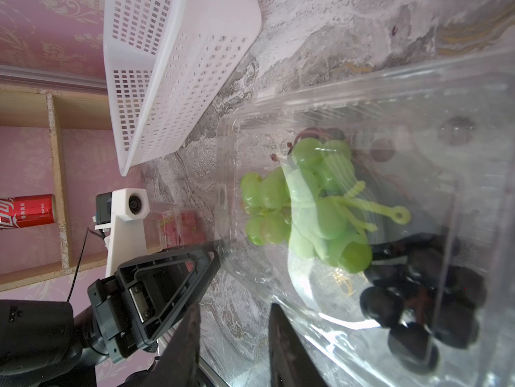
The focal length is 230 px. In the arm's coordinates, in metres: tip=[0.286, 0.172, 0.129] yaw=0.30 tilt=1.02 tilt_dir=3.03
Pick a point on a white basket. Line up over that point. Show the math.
White basket: at (178, 37)
Going straight down, the gripper lands at: (372, 254)
Offset right in the picture: about -0.097 m
Offset up in the picture: about 0.145 m
Picture right, in the arm's axes = (cos(yaw), sin(yaw)) = (cos(0.30), sin(0.30)) = (0.955, 0.296)
Picture up, in the arm's axes = (-sin(yaw), cos(yaw)) = (-0.296, 0.955)
Move = offset right * picture right + offset up * picture up = -0.097 * (0.955, 0.296) + 0.145 * (-0.296, 0.955) = (-0.136, 0.110) m
Goal = tip + move = (0.286, 0.172) + (-0.136, 0.110) = (0.150, 0.282) m
Length of the move = sqrt((-0.136)^2 + 0.110^2) = 0.175 m
Lined up before the move (within 0.02 m)? 0.175 >= 0.02, so no
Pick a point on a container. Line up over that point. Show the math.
Container: at (437, 171)
Going straight down, the gripper lands at: (372, 254)
Offset right in the picture: about 0.031 m
Offset up in the picture: about 0.056 m
Picture right, in the arm's axes = (cos(yaw), sin(yaw)) = (cos(0.30), sin(0.30)) = (0.955, 0.296)
Picture up, in the arm's axes = (-sin(yaw), cos(yaw)) = (-0.296, 0.955)
Move = offset right * picture right + offset up * picture up = 0.031 * (0.955, 0.296) + 0.056 * (-0.296, 0.955) = (0.013, 0.063) m
Goal = tip + move = (0.286, 0.172) + (0.013, 0.063) = (0.299, 0.235) m
Length of the move = sqrt(0.013^2 + 0.063^2) = 0.064 m
Lined up before the move (within 0.02 m)? 0.064 >= 0.02, so no
